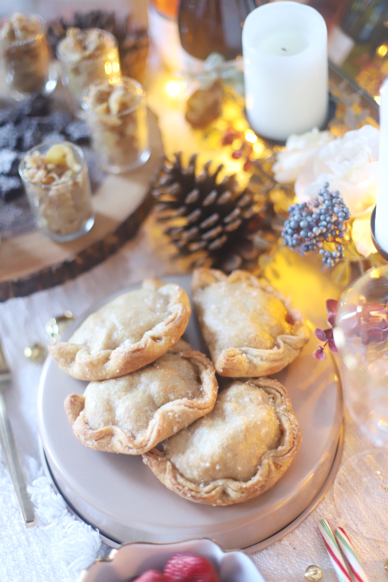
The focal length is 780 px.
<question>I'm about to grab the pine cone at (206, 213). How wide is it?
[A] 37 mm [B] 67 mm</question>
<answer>B</answer>
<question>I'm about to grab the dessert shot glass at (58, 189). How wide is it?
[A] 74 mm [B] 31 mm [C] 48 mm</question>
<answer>C</answer>
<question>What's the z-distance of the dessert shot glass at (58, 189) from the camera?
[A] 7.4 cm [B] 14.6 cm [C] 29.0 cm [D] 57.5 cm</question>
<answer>D</answer>
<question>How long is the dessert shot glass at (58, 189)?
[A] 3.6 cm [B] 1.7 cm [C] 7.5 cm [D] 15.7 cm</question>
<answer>C</answer>
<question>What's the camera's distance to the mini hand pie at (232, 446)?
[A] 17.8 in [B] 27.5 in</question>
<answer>A</answer>
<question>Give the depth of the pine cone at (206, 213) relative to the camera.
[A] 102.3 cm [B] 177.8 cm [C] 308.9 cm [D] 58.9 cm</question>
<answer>D</answer>
